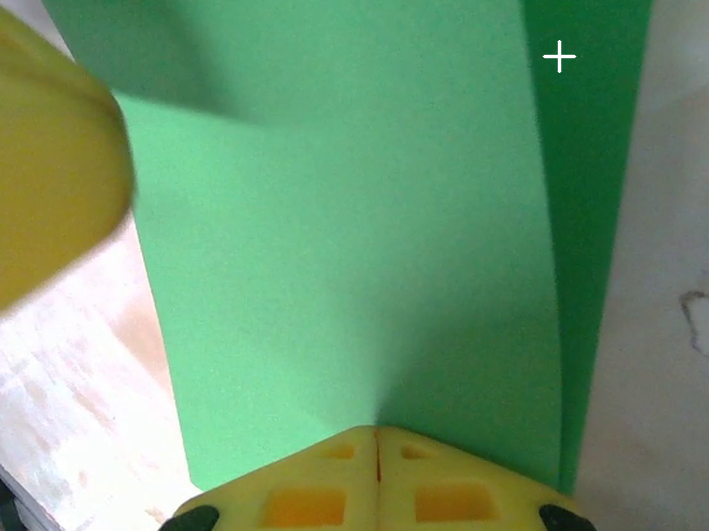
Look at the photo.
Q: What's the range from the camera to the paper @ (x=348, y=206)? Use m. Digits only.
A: 0.079
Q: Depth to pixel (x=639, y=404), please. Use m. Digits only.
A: 0.062
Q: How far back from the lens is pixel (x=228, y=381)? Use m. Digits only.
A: 0.118
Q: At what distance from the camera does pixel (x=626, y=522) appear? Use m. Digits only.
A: 0.068
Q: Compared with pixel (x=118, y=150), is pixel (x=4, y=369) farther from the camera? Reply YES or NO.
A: YES
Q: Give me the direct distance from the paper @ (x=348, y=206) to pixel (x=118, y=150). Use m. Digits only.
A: 0.035
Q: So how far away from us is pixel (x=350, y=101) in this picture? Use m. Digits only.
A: 0.073
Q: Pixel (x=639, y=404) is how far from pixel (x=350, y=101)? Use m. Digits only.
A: 0.056
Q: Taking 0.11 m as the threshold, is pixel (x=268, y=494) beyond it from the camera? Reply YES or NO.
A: NO
